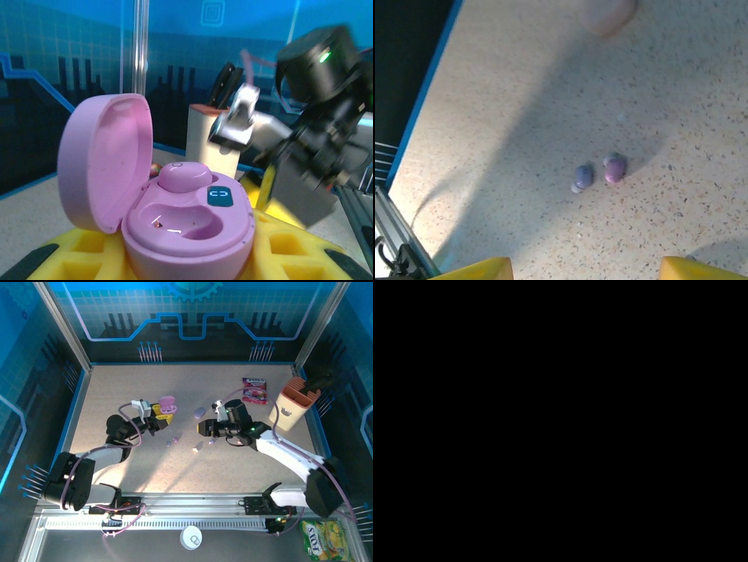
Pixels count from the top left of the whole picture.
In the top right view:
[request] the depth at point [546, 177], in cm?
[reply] Point [546, 177] is at a depth of 34.3 cm.
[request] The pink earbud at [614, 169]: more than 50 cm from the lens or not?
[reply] no
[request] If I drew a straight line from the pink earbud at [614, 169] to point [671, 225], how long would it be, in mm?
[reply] The vector from the pink earbud at [614, 169] to point [671, 225] has a length of 67 mm.
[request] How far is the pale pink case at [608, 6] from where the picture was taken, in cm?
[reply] Measured from the camera, the pale pink case at [608, 6] is 31.2 cm away.
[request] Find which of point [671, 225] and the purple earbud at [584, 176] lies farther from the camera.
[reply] Of point [671, 225] and the purple earbud at [584, 176], the more remote from the camera is the purple earbud at [584, 176].
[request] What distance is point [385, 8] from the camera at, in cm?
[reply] Relative to the camera, point [385, 8] sits at a depth of 60.7 cm.
